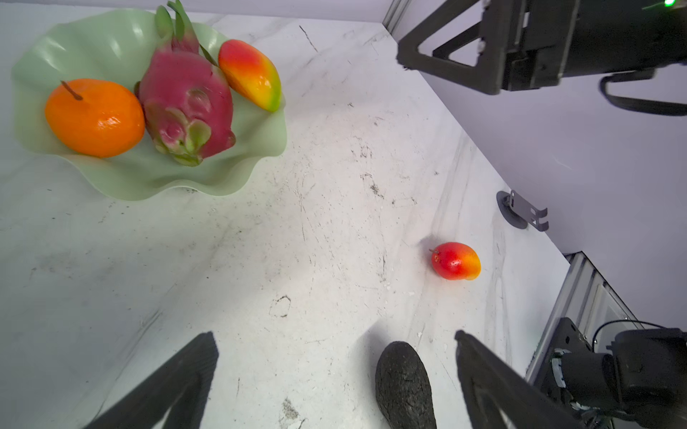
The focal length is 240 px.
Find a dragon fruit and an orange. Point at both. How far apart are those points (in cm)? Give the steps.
Dragon fruit: pixel (182, 90), depth ~ 21.7 cm
Orange: pixel (98, 124), depth ~ 19.1 cm
Offset across the image ~ 6.2 cm
Depth offset = 21.7 - 19.1 = 2.6 cm
Distance = sqrt(offset across the image**2 + depth offset**2) = sqrt(6.2**2 + 2.6**2) = 6.7 cm
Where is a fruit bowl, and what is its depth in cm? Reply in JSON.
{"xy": [103, 47], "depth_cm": 24.9}
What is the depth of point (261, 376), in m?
0.224
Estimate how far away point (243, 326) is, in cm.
23.6
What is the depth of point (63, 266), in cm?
20.3
